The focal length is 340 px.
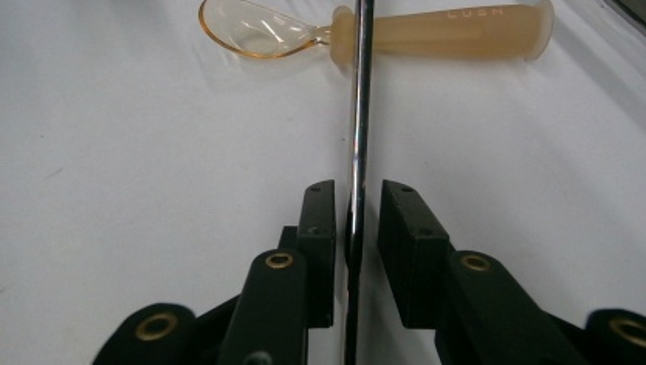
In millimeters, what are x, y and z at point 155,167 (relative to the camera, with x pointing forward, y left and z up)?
(124, 62, 5)

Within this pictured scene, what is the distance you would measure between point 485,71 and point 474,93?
0.012 metres

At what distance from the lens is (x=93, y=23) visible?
0.150 m

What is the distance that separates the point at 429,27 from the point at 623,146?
0.265ft

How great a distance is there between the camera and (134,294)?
0.357 feet

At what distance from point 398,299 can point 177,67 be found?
0.410ft

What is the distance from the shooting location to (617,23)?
136 millimetres

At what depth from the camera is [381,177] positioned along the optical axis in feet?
0.385

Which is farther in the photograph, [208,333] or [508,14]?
[508,14]

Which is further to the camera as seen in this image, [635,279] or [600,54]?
[600,54]

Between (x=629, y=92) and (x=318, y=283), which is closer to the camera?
(x=318, y=283)

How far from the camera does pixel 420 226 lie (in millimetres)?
73

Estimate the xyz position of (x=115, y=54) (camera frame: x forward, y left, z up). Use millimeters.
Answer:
(144, 89, 55)

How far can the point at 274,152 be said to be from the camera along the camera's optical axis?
0.124 m

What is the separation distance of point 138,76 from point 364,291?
4.89 inches

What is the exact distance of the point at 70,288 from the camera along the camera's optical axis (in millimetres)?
110

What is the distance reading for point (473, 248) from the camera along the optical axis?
10.9cm
